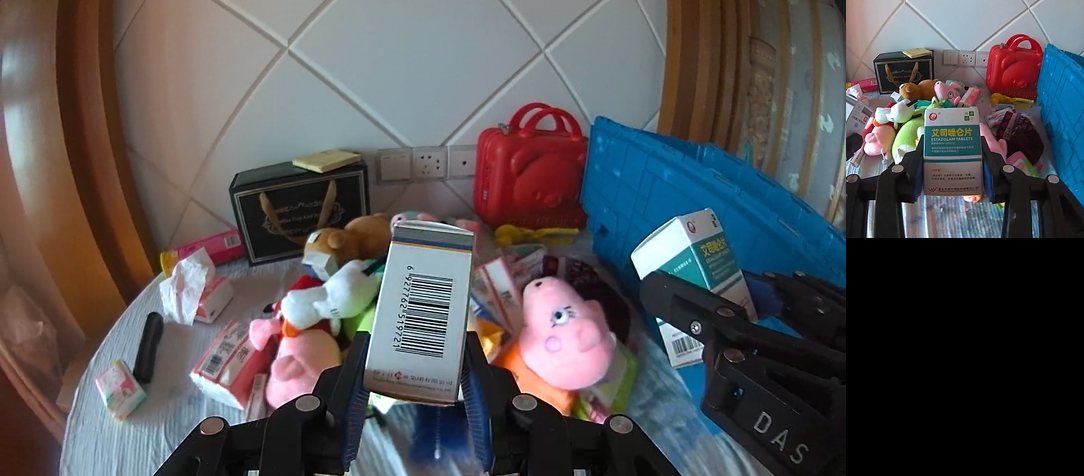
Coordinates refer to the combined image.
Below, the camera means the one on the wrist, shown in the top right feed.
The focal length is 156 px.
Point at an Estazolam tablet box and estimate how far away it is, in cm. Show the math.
Pixel: (953, 150)
Opposite edges: (923, 152), (981, 151)
Span in the image = √((981 − 923)² + (152 − 151)²) = 58 px
True span ≈ 3.6 cm
Distance = focal length × true span / span in the image = 156 × 3.6 / 58 = 9.7 cm
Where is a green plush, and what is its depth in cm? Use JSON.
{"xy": [907, 138], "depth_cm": 35.1}
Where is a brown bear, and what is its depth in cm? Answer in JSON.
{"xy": [917, 88], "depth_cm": 57.5}
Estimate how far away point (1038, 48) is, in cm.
56.6
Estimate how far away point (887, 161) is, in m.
0.414
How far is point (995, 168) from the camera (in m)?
0.078
